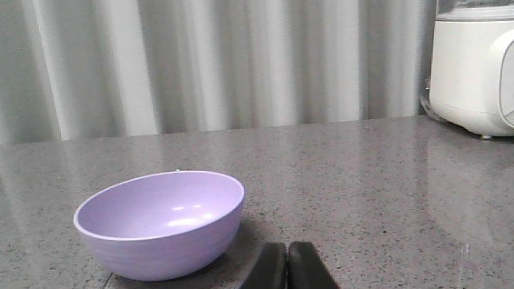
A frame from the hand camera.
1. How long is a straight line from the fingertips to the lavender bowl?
12.8 inches.
